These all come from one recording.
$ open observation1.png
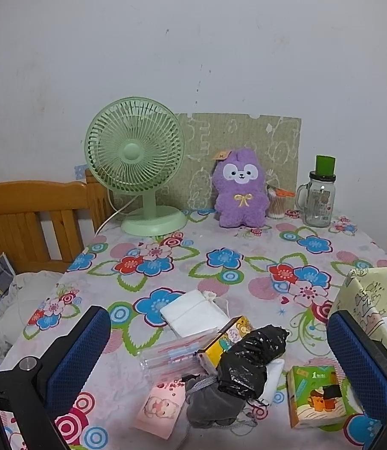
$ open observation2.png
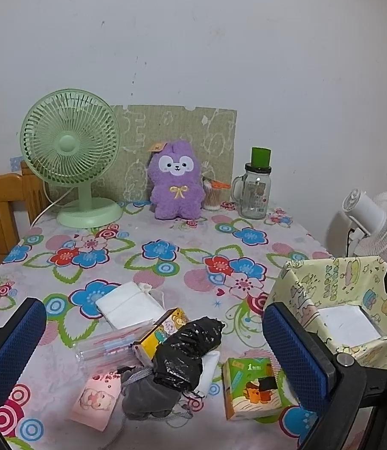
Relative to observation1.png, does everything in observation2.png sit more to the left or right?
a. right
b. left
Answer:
b. left
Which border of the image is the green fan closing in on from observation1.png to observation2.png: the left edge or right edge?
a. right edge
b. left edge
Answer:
b. left edge
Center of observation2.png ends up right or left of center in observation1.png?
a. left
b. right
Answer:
b. right
